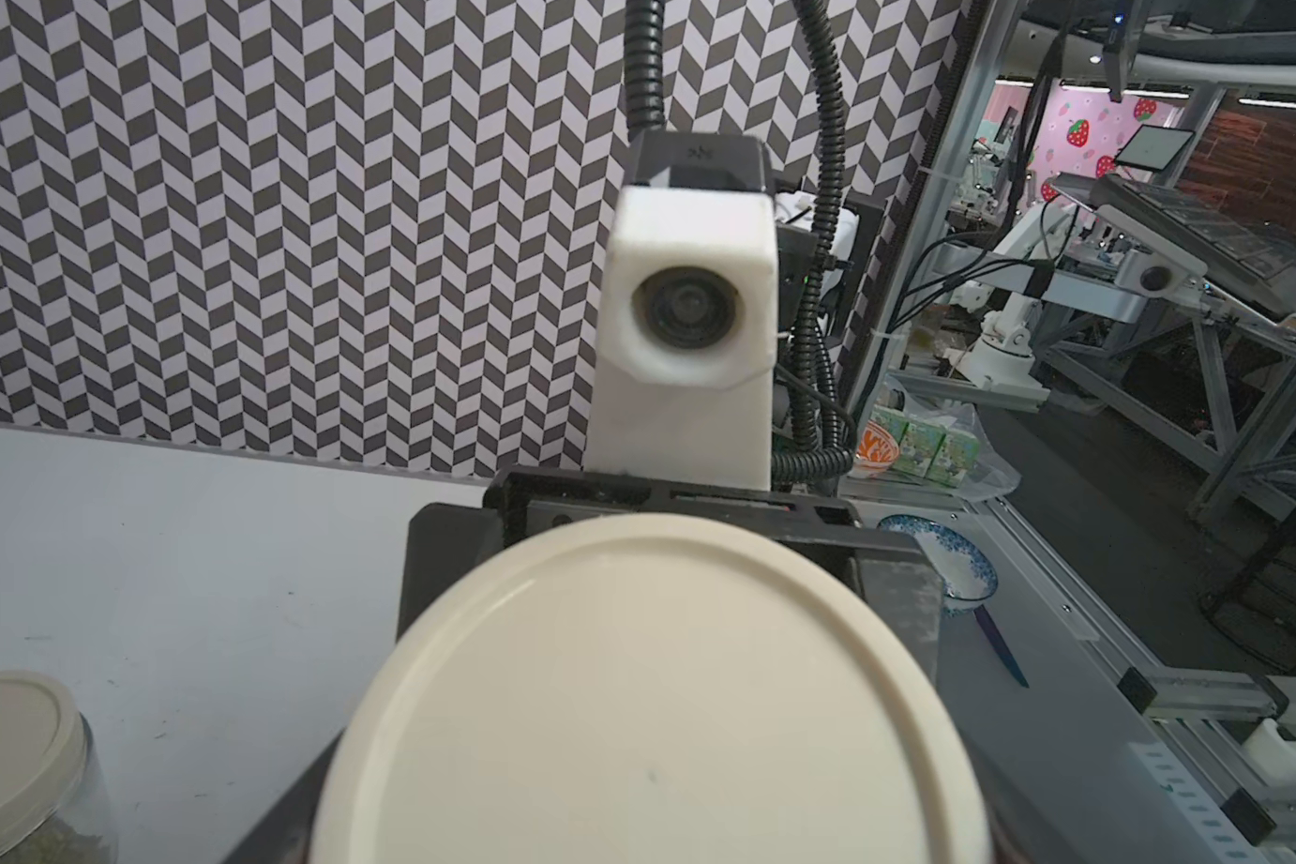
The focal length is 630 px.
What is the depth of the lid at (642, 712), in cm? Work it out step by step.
True size ≈ 6.9 cm
Edges: (356, 712), (945, 712)
Apparent size = 945 − 356 = 589 px
Depth = focal length × true size ÷ apparent size = 630 × 6.9 ÷ 589 = 7.4 cm
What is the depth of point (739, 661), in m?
0.078
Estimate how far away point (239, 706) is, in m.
0.413
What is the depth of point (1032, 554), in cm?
73.9
